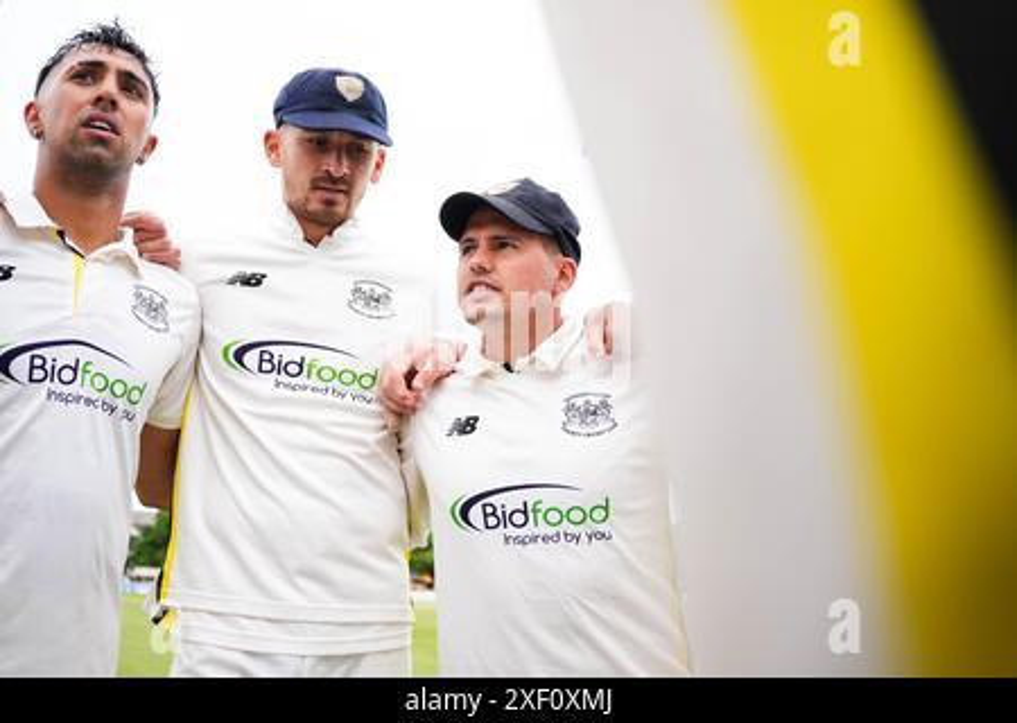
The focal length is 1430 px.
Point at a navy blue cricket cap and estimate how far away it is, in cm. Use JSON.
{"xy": [518, 211], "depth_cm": 242.8}
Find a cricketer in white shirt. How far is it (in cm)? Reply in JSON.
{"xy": [543, 468], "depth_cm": 227.7}
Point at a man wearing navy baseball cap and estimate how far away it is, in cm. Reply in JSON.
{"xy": [297, 416], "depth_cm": 238.9}
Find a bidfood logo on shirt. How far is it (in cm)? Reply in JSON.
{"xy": [534, 516], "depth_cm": 224.7}
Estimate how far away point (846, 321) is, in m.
1.604
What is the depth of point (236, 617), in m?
2.329
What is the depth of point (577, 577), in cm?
220.7
